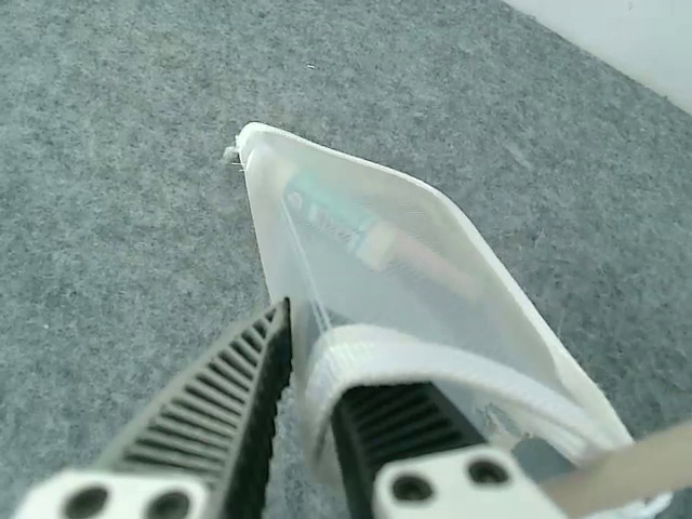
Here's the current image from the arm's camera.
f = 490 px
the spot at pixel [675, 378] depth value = 283 mm
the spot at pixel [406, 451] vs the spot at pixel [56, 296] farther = The spot at pixel [56, 296]
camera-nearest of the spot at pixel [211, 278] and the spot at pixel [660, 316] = The spot at pixel [211, 278]
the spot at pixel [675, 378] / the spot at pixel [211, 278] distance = 268 mm
